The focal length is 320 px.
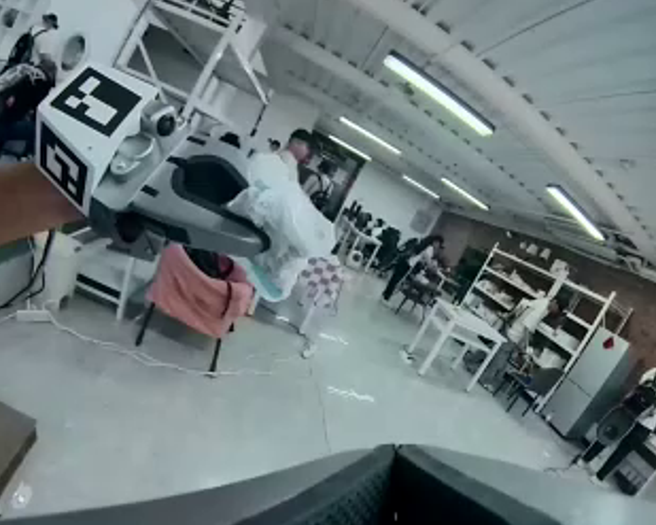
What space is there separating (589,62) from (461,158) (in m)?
3.221

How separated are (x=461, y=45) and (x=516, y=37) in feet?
1.790

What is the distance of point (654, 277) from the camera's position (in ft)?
9.099

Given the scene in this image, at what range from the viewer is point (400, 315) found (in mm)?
4911

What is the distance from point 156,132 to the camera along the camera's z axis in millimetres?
232

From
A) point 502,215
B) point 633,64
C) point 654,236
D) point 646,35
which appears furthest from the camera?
point 502,215

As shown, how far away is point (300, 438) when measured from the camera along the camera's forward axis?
66.73 inches

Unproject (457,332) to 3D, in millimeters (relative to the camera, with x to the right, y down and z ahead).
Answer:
(1370, 752, 3168)

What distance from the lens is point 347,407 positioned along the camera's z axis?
2.154 meters

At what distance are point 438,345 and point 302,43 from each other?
3961 millimetres

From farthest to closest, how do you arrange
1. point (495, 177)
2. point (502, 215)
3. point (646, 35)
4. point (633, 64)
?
point (502, 215) → point (495, 177) → point (633, 64) → point (646, 35)

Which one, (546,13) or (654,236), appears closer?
(546,13)

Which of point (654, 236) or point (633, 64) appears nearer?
point (633, 64)

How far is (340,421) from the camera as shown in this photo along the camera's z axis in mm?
1969

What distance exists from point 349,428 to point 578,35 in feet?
9.268

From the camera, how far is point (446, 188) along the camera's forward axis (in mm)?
5221

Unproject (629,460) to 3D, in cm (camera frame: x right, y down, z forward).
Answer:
(339.5, 231.9, 226.0)

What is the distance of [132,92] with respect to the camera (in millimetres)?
215

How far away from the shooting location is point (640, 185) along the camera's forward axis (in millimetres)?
2104

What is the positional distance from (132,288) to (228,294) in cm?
75.2

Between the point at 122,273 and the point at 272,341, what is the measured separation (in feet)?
4.031

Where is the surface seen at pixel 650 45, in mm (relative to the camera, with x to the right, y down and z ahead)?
(1558, -1188, 950)

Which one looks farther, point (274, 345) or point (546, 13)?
point (274, 345)
